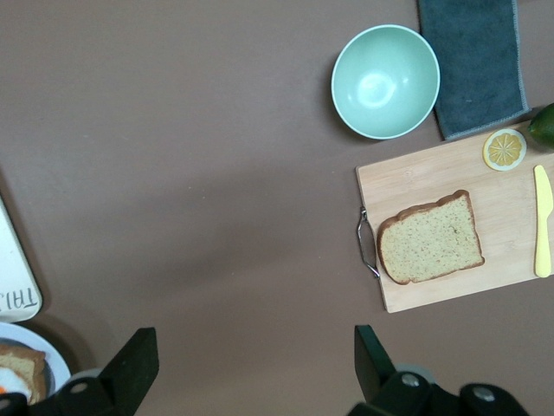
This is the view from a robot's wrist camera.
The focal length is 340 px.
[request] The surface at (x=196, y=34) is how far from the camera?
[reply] 17.6 in
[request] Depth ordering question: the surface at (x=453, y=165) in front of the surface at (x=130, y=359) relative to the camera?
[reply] No
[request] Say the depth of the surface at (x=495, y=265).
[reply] 20.1 in
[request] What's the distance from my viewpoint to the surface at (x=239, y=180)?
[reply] 19.3 in
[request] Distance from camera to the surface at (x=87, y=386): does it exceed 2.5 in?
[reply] Yes
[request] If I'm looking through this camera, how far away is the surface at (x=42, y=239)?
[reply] 20.1 in
